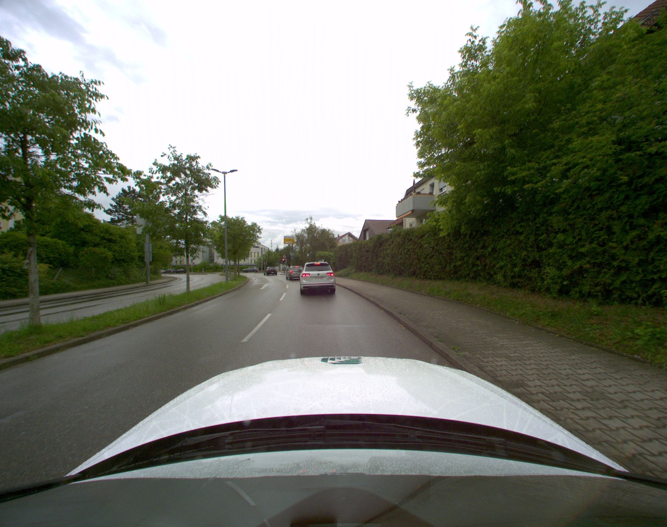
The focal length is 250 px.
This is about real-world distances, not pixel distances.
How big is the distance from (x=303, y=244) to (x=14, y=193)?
129 ft

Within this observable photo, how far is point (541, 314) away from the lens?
5330 millimetres

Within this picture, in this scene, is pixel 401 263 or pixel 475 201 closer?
pixel 475 201

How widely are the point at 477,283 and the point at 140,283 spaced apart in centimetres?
3182

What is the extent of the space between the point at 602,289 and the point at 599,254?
78 centimetres

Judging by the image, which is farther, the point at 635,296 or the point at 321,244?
the point at 321,244

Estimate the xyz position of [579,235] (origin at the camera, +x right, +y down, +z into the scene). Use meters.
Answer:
(4.71, -0.51, 4.87)

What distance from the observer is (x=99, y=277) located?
20275 mm

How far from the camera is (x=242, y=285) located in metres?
20.2

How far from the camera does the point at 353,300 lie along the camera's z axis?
33.1 ft

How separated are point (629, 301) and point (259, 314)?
8.40 meters

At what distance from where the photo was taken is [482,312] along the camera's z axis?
644 cm

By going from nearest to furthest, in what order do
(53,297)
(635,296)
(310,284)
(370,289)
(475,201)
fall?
(635,296)
(475,201)
(310,284)
(370,289)
(53,297)

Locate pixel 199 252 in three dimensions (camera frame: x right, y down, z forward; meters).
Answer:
(-6.60, -0.45, 11.84)

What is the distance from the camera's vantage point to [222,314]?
8003mm

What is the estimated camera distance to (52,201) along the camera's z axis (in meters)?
5.69

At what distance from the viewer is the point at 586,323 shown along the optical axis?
4.42m

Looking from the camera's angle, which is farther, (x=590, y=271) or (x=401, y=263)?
(x=401, y=263)

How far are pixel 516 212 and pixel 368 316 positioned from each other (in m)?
4.89

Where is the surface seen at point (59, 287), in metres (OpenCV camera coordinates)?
(-18.11, 1.65, 16.22)

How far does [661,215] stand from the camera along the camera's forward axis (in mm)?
3736

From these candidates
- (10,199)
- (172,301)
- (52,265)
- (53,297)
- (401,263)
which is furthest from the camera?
(52,265)

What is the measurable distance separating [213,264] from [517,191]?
84400 millimetres
